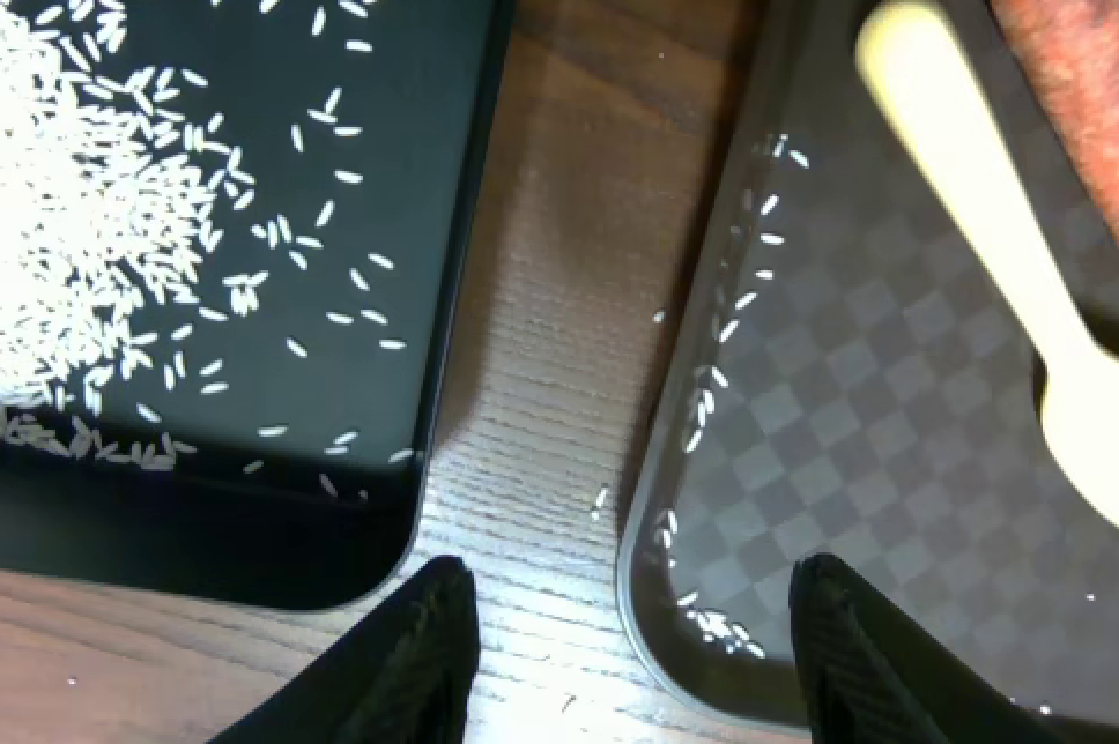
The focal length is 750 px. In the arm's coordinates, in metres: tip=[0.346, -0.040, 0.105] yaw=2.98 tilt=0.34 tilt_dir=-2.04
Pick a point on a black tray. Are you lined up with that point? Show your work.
Black tray: pixel (202, 532)
Spot straight below the gripper: (581, 394)
Offset right in the image ≈ -0.096 m
Offset up in the image ≈ -0.031 m
Image right, in the arm's axes = (cos(yaw), sin(yaw)) = (cos(2.98), sin(2.98)) = (-0.987, 0.161)
Image up, in the arm's axes = (-sin(yaw), cos(yaw)) = (-0.161, -0.987)
Move = offset right × image right + offset up × image up = -0.096 × (-0.987, 0.161) + (-0.031) × (-0.161, -0.987) = (0.100, 0.015) m
Target = tip + move = (0.346, -0.040) + (0.100, 0.015) = (0.446, -0.025) m
Length of the move = √(0.100² + 0.015²) = 0.101 m
Lined up (within 0.02 m)? 0.101 ≥ 0.02, so no
